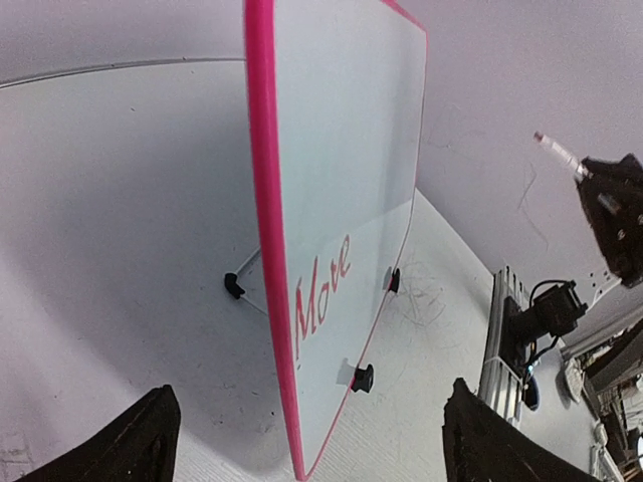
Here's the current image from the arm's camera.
Estimate, in the real 3D scene, the distance from point [115, 431] to point [287, 461].
Answer: 226 millimetres
How much farther away does point [445, 211] sit than point [319, 173]?
Answer: 627 millimetres
Let me know the depth of point [240, 466].
Answer: 218 millimetres
Find the real distance, not the image one, between point [554, 349] and point [445, 211].
Answer: 462 millimetres
how far is point [240, 466] from point [381, 395] in real life
Answer: 174 millimetres
Depth of point [287, 461] minus depth of point [115, 431]?
Answer: 176 millimetres
I need to know which is nearer the camera, point [554, 349] or point [381, 395].
Answer: point [381, 395]
